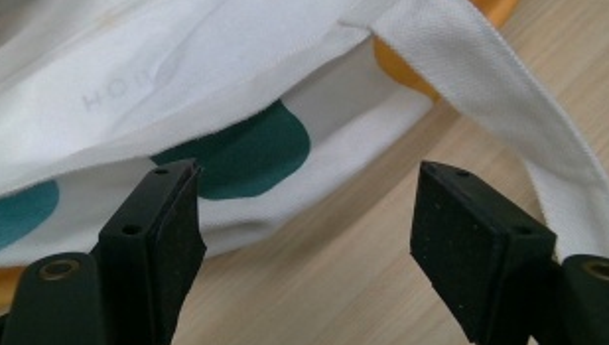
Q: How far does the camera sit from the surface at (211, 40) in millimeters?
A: approx. 170 mm
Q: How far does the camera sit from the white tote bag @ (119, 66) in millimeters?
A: approx. 182 mm
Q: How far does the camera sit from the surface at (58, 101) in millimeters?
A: approx. 176 mm
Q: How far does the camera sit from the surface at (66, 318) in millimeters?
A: approx. 58 mm
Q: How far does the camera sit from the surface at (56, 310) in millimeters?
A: approx. 59 mm
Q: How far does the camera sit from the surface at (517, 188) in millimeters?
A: approx. 175 mm
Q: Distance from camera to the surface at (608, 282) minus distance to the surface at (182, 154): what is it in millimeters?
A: approx. -82 mm
